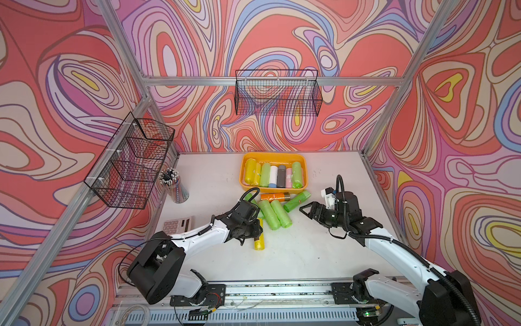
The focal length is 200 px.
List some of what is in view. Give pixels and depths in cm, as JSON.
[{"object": "white blue trash bag roll", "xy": [273, 182], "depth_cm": 102.9}, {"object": "pink trash bag roll", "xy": [288, 171], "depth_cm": 107.2}, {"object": "grey trash bag roll", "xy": [281, 170], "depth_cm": 108.9}, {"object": "cup of pens", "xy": [170, 180], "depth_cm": 87.1}]
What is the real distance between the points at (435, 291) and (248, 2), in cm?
99.9
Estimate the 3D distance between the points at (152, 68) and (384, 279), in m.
1.189
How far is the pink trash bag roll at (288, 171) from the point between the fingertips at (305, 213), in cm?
30.4
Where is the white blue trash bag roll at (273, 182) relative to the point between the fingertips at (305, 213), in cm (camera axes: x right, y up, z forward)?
-12.3, 11.9, 20.1
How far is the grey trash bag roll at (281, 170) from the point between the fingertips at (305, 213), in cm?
32.6
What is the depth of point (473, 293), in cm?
41.0
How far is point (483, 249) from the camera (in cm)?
60.2
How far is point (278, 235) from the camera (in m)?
0.898
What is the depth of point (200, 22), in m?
0.764
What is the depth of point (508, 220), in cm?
53.5
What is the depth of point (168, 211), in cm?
97.9
